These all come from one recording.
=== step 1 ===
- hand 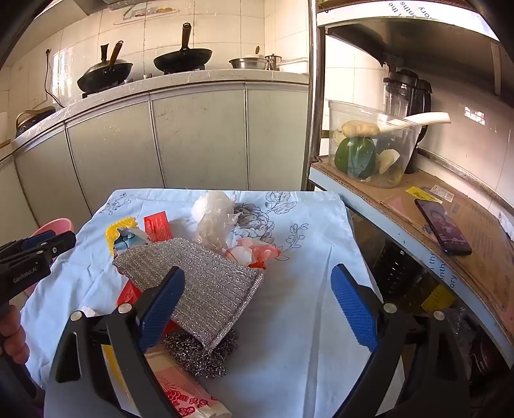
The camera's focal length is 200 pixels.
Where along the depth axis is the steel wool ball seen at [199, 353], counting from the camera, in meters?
The steel wool ball seen at [199, 353] sits about 0.118 m away.

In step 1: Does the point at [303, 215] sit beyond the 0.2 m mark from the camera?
Yes.

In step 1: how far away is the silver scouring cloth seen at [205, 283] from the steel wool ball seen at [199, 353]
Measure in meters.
Straight line: 0.067 m.

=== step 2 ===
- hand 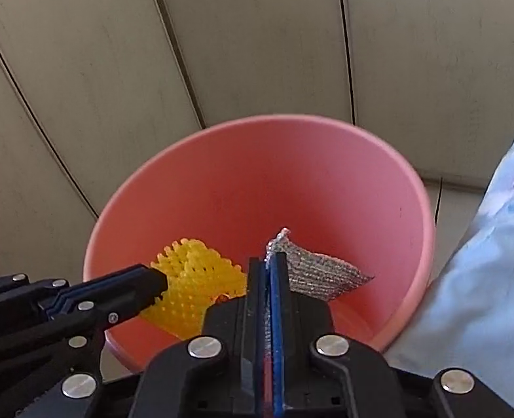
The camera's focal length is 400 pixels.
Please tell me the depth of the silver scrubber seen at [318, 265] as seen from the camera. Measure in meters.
0.167 m from the camera.

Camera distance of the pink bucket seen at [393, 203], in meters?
The camera is 0.268 m from the pink bucket seen at [393, 203].

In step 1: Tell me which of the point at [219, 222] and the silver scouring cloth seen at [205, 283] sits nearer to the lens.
It's the silver scouring cloth seen at [205, 283].

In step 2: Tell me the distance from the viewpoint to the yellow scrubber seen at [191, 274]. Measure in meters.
0.197 m from the camera.

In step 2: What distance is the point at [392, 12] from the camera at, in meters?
Depth: 0.566 m.

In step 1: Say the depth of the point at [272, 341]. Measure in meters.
0.165 m.

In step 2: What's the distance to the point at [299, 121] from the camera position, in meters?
I'd say 0.308 m.

